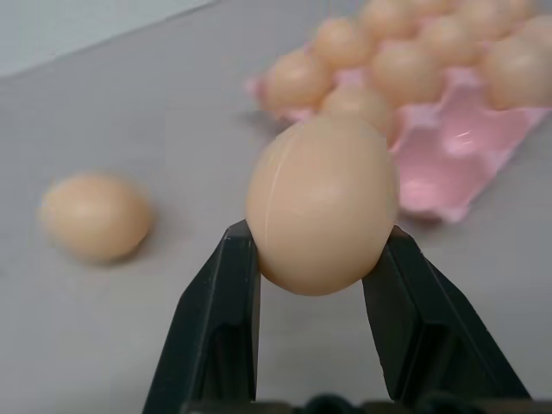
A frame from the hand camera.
<question>What width must the gripper clear to close on the egg at pixel (323, 196)?</question>
<answer>About 37 millimeters</answer>
<question>Can you tell how far the egg at pixel (323, 196) is from the camera?</question>
<answer>About 74 millimeters</answer>
